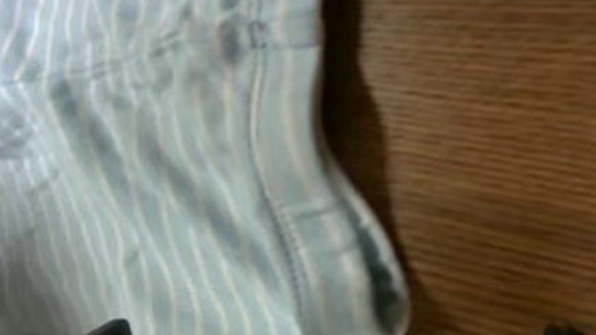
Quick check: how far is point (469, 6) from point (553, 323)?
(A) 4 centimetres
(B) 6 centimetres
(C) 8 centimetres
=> (C) 8 centimetres
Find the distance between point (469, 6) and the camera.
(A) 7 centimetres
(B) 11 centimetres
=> (B) 11 centimetres
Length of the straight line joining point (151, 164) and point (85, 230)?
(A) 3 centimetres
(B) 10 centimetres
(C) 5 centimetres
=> (C) 5 centimetres
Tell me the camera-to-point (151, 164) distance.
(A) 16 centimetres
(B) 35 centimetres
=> (A) 16 centimetres
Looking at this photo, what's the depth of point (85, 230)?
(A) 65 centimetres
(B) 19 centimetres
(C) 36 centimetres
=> (B) 19 centimetres
